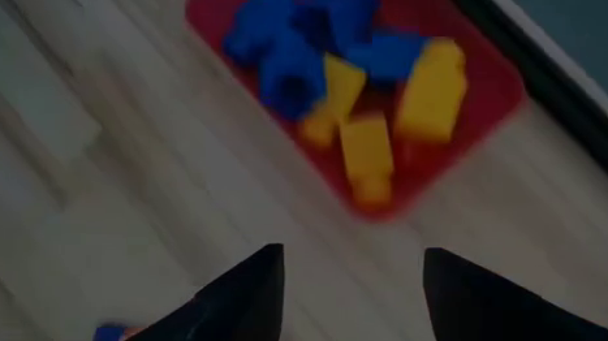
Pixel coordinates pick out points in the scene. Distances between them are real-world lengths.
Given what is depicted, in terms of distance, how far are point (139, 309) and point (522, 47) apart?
33.2 centimetres

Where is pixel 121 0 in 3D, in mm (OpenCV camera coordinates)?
(-143, -133, 342)

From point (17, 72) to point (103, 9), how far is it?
3.30 inches

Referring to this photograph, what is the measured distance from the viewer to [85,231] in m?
0.323

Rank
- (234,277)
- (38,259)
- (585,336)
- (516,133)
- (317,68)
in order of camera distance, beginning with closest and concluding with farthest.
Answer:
1. (585,336)
2. (234,277)
3. (317,68)
4. (516,133)
5. (38,259)

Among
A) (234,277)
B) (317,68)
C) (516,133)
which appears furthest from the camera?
(516,133)

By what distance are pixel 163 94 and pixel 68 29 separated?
0.096m

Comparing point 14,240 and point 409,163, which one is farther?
point 14,240

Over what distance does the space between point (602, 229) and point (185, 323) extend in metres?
0.319

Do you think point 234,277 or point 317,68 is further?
point 317,68

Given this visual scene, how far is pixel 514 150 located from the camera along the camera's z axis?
0.983ft

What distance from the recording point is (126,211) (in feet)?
1.055

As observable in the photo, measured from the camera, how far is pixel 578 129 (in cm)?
29.1

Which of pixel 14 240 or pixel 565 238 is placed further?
pixel 14 240

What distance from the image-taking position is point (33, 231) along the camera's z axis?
32.7 centimetres

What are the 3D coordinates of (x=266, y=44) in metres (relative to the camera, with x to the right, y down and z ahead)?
(-0.026, -0.086, 0.296)

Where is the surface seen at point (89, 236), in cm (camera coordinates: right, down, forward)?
(-16.2, 5.0, 32.2)

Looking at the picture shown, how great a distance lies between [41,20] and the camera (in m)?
0.346

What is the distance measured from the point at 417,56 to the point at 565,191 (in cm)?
14.4

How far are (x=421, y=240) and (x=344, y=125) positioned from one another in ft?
0.326

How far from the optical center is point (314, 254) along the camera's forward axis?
0.305 meters

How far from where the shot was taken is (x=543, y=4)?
1.172 metres

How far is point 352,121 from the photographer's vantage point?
0.285 metres
